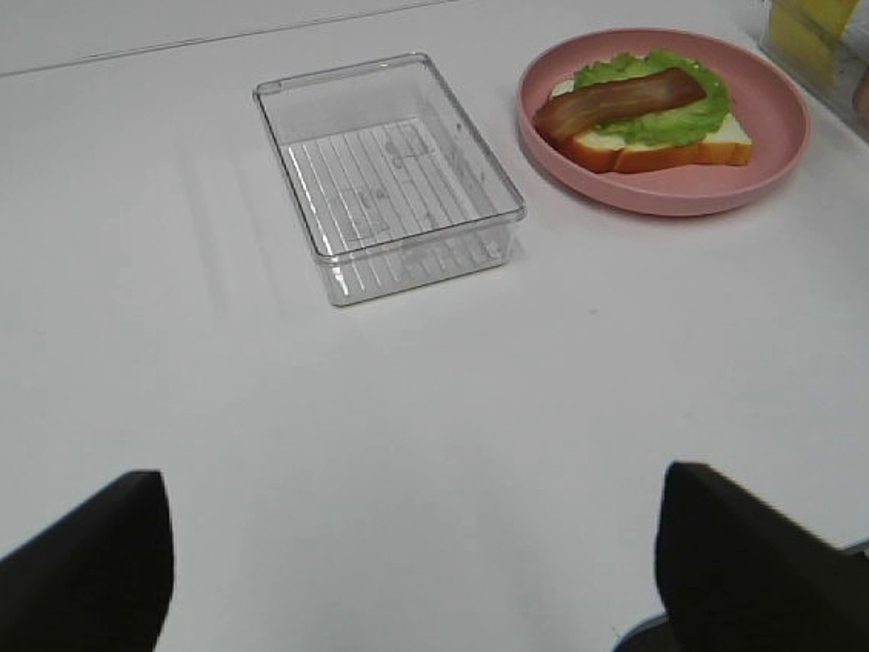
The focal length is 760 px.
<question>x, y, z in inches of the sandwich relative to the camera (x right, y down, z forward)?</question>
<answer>(6.3, -5.8, 21.7)</answer>
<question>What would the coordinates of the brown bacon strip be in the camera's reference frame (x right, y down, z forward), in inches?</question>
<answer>(4.5, -5.9, 21.7)</answer>
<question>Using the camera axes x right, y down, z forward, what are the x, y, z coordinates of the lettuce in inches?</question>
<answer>(7.5, -5.4, 21.5)</answer>
